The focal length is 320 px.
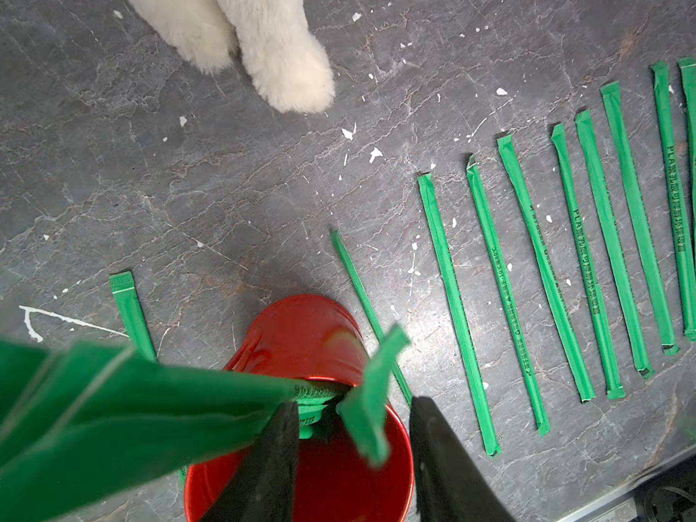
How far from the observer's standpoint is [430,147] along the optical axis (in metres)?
0.24

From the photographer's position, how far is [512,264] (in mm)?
264

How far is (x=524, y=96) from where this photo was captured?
24.3 cm

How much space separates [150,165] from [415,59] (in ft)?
0.65

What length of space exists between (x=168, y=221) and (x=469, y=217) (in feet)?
0.72

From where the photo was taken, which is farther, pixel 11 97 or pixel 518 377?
pixel 518 377

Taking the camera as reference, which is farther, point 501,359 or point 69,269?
point 501,359

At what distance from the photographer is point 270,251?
0.765 feet

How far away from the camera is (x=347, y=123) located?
22.7 cm

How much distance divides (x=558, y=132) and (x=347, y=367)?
243mm

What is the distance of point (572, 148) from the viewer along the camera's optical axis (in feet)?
0.84

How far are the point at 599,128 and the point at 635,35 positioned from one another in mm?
77

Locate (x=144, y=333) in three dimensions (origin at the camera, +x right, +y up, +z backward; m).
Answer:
(-0.139, -0.045, -0.228)

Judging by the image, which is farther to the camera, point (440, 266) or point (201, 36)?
point (440, 266)

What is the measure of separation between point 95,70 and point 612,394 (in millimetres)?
469

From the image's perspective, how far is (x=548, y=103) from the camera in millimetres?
247

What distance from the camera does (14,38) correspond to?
0.19 metres

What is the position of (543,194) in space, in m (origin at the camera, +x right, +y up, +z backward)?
(0.161, 0.052, -0.259)

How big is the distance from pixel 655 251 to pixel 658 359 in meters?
0.10

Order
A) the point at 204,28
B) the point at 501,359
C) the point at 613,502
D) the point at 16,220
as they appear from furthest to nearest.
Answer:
1. the point at 613,502
2. the point at 501,359
3. the point at 16,220
4. the point at 204,28

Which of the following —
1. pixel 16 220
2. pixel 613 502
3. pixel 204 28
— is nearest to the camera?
pixel 204 28

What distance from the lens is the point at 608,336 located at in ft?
0.94

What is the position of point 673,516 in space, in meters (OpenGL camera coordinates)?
(0.316, -0.231, -0.320)
